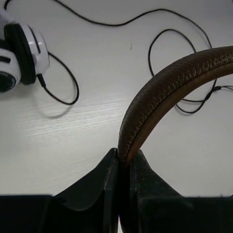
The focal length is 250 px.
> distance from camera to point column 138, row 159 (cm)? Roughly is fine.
Around 12 centimetres.
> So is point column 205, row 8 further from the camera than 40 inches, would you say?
nope
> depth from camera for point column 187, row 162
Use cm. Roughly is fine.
Around 57 centimetres.
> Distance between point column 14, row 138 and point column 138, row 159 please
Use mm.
Somewhere around 378 millimetres.
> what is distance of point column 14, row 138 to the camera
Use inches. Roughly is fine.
Around 18 inches.
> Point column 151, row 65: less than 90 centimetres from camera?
yep
